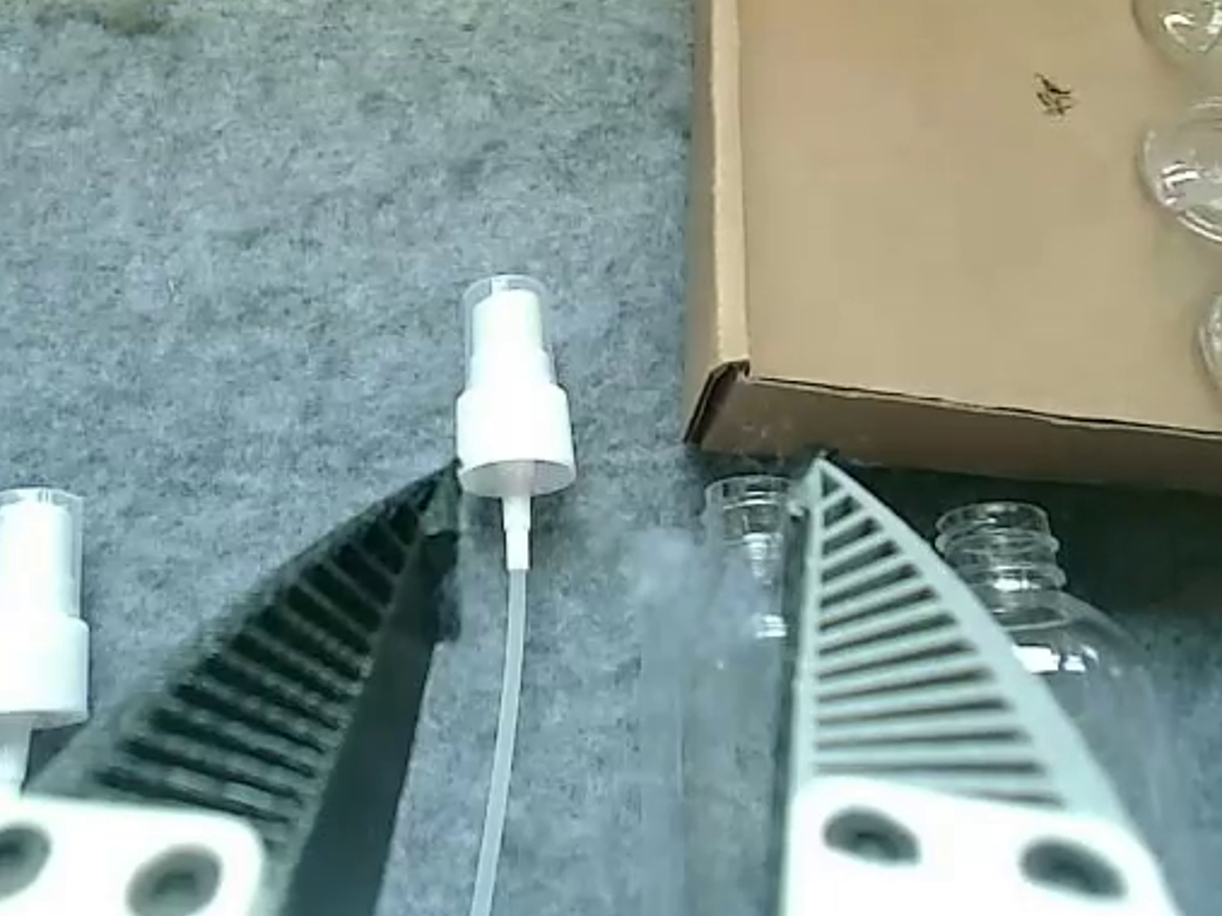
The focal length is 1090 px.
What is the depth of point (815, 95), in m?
0.249
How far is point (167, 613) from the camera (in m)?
0.208
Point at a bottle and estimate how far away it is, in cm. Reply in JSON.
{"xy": [999, 545], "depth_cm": 18.6}
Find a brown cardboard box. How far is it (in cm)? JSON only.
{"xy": [938, 276], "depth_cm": 23.0}
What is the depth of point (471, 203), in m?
0.243
